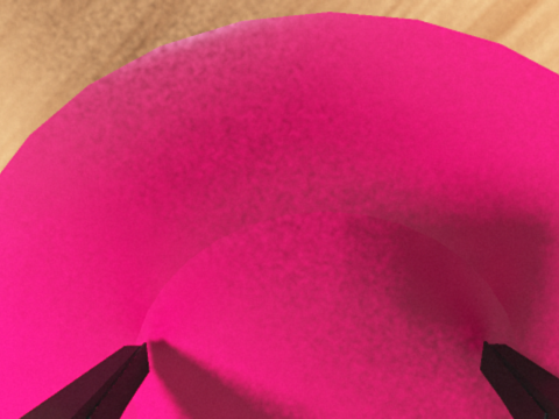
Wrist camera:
Depth reading at the plate at <323, 234>?
Answer:
Approximately 8.9 centimeters.
Measure how far the spot at <388, 362> and the spot at <217, 169> are from each other.
Answer:
About 7.4 centimeters apart.
Which of these is closer to the viewer: the spot at <401, 148> or the spot at <388, 362>?
Answer:
I'd say the spot at <401, 148>.
Measure how far the plate at <323, 234> and the spot at <181, 326> are from each other.
Answer:
Around 5.0 centimeters, point to point.
